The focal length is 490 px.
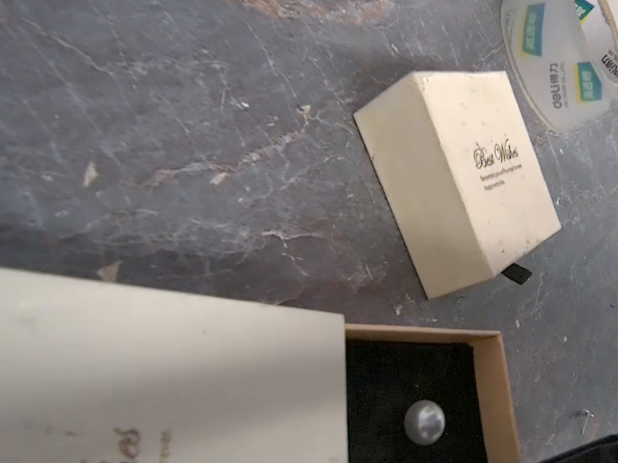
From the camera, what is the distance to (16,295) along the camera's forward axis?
0.322 ft

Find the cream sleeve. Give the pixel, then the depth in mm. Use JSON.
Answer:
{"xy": [64, 403], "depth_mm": 96}

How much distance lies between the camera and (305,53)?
208 millimetres

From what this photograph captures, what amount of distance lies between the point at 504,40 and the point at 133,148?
26.1cm

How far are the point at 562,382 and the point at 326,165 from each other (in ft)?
0.590

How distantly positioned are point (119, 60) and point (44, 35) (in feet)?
0.053

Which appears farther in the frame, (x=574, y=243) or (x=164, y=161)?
(x=574, y=243)

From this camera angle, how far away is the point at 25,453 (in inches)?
3.60

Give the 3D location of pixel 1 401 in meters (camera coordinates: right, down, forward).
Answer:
(-0.046, 0.026, 0.092)

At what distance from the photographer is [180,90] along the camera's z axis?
0.172 meters

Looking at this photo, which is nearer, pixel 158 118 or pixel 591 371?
pixel 158 118

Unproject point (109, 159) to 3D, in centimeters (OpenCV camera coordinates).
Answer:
(-4.8, -1.6, 15.4)

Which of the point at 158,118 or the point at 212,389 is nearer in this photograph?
the point at 212,389

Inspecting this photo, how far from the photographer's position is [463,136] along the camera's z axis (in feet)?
0.637

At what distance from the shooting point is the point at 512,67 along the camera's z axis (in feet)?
1.046

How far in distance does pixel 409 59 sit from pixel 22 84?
16.0 centimetres

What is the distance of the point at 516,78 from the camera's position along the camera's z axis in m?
0.319

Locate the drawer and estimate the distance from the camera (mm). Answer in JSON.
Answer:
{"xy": [504, 403], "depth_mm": 168}

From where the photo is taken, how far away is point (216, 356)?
0.112 metres
